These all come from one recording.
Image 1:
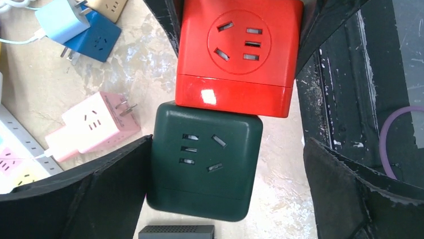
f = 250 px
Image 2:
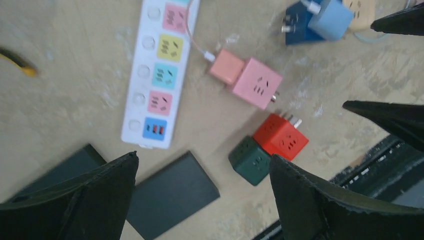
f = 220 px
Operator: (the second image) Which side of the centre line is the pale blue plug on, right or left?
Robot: right
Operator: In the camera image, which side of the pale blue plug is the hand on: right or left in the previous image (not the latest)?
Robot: right
